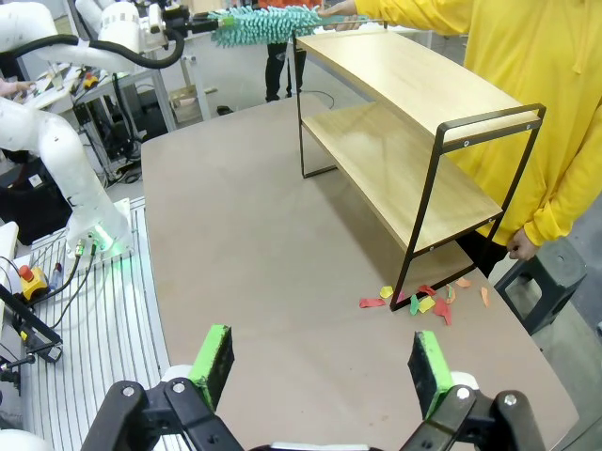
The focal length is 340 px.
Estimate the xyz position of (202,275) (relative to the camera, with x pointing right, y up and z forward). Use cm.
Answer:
(-18.5, -8.2, 68.1)

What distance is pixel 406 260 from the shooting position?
1.358 ft

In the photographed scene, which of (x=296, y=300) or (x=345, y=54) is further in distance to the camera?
(x=296, y=300)

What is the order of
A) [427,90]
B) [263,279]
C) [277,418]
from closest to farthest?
1. [427,90]
2. [277,418]
3. [263,279]

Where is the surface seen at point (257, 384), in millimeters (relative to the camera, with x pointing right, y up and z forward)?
(-58, -238, 512)

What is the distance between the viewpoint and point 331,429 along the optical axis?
44.2 cm

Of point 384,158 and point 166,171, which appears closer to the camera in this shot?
point 384,158

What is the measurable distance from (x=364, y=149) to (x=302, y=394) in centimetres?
41.4

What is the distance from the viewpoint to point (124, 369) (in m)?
0.623

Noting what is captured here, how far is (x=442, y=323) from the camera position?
0.507m

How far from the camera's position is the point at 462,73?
0.373m

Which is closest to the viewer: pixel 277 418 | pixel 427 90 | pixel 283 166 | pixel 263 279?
pixel 427 90

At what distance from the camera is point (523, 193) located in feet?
1.604

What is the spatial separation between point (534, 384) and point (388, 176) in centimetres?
40.8

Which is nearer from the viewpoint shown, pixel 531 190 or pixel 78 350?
pixel 531 190

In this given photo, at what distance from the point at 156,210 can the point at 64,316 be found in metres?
0.372

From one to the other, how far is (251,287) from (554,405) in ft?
1.870

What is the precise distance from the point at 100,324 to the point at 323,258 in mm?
531

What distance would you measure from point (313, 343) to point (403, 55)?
464 mm

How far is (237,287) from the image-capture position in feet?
2.117

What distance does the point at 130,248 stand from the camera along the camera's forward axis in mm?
815

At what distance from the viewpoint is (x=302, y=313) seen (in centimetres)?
57.9

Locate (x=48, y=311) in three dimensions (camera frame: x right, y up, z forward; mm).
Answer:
(-650, -202, 735)
